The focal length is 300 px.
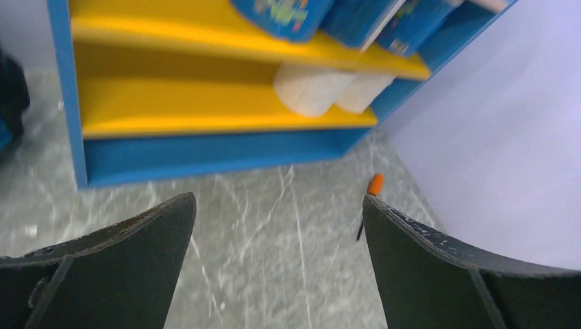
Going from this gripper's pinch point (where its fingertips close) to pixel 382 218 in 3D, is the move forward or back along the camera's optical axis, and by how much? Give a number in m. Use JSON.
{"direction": "back", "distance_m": 0.028}

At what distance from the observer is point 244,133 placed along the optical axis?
590mm

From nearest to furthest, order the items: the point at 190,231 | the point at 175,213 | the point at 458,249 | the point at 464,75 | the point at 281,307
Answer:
the point at 458,249, the point at 175,213, the point at 190,231, the point at 281,307, the point at 464,75

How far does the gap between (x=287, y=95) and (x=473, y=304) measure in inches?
17.13

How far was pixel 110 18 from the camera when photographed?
23.1 cm

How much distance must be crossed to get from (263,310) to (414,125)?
607mm

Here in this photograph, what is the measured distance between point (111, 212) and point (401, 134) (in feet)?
2.341

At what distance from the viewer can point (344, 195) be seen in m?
0.644

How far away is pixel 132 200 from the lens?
0.436 meters

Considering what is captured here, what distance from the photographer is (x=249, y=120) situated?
16.90 inches

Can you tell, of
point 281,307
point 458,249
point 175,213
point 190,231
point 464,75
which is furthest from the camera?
point 464,75

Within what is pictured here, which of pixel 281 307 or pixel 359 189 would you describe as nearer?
pixel 281 307

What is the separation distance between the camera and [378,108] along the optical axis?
0.586m

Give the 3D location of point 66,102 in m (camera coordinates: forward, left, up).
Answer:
(0.273, 0.209, 0.060)

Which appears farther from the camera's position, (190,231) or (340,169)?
(340,169)

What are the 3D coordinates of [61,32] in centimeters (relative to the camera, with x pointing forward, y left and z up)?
(21.7, 16.9, 9.9)

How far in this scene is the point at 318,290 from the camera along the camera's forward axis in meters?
0.500

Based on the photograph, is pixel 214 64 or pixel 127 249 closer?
pixel 127 249

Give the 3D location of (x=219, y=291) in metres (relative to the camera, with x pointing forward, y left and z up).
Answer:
(0.427, 0.102, -0.181)

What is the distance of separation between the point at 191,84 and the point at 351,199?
0.408 metres

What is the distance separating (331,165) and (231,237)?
0.980 ft

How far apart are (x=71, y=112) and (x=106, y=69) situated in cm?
10.4

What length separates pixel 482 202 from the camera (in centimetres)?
68.8

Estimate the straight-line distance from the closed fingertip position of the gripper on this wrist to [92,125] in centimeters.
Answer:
27.6

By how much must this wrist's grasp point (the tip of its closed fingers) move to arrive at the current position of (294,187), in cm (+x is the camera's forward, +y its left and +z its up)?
(44.3, -1.6, -2.5)

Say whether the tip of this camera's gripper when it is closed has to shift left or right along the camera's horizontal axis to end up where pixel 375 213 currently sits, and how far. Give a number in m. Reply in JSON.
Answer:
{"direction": "right", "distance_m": 0.044}

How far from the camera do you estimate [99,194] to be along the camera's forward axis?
419 millimetres
